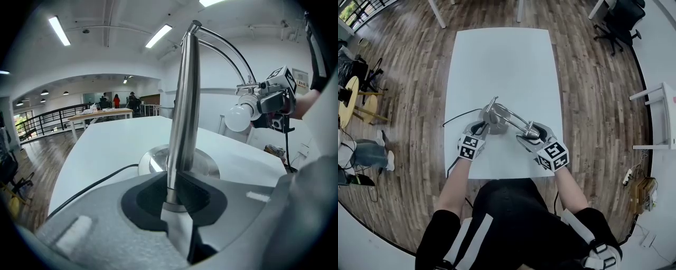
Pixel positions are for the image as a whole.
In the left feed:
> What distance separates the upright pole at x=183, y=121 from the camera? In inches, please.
3.7in.
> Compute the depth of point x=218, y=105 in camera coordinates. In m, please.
2.092m.
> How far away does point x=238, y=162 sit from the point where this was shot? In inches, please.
7.9in.
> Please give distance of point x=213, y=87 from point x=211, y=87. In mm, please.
71mm.
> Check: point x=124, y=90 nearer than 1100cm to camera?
Yes.
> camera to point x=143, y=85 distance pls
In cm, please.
530.5cm.
